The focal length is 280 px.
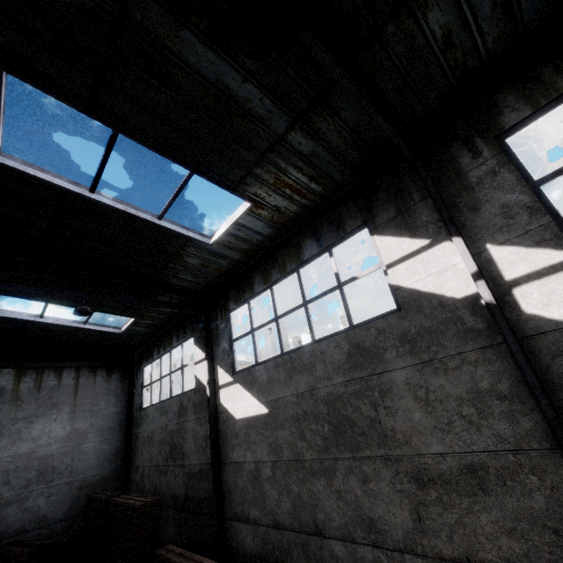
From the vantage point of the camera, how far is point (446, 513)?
13.7 ft

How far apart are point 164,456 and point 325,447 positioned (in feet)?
27.0

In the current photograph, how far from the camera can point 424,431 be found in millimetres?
4578

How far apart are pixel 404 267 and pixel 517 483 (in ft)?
11.2

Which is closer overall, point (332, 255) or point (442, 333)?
point (442, 333)

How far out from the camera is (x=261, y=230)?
7598mm

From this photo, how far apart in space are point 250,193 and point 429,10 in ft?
13.5

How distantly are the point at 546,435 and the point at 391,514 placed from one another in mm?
2714

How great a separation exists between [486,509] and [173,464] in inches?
395

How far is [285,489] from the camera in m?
6.42

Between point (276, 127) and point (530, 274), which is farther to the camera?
point (276, 127)

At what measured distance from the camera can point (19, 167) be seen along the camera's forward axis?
5.34 metres

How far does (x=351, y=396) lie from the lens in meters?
5.63

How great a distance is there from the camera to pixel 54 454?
468 inches

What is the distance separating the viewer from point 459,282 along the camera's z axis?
180 inches

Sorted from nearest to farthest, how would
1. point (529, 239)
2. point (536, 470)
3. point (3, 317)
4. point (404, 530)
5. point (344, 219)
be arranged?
point (536, 470), point (529, 239), point (404, 530), point (344, 219), point (3, 317)

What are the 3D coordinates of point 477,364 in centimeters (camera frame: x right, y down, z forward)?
(293, 125, 422)

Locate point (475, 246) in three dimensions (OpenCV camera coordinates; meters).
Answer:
(3.10, -0.56, 4.50)

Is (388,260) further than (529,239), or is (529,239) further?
(388,260)

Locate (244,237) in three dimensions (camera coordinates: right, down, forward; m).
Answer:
(-1.03, -1.20, 7.79)

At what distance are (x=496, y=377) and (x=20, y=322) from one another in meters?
15.0

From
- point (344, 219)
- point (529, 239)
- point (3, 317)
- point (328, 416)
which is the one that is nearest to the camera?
point (529, 239)

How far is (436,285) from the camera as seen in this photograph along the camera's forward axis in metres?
4.83
